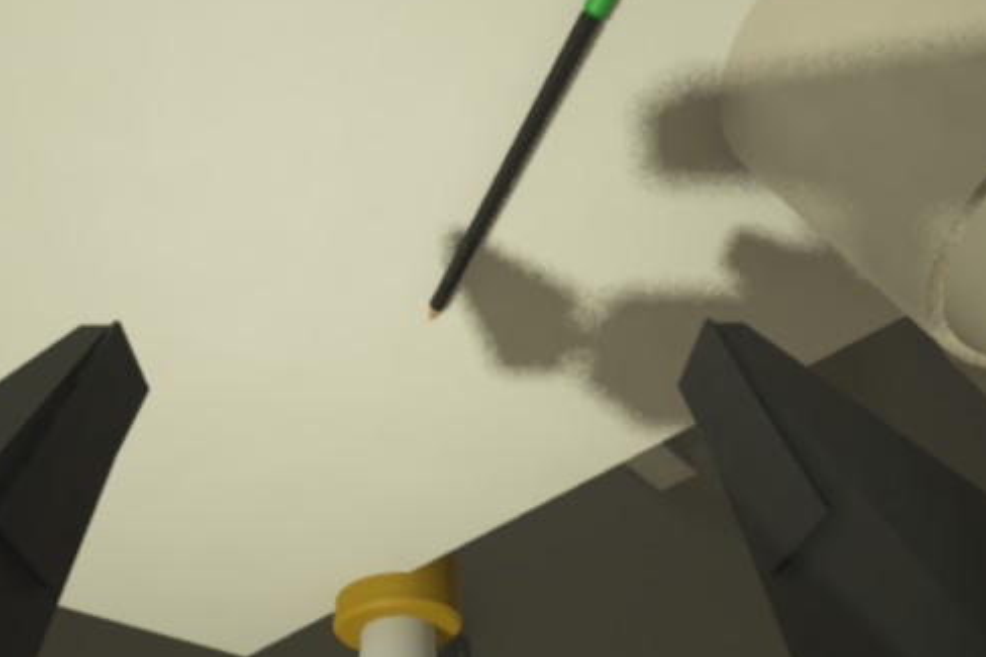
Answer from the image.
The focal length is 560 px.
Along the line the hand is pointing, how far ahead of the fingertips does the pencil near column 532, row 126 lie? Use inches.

4.2 in

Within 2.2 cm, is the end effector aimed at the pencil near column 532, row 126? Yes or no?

No

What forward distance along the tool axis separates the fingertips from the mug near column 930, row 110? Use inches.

1.6 in

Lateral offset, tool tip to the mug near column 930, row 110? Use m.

Right 0.101 m

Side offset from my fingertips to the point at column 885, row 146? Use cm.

Right 9.9 cm

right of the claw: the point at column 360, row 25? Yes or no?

No

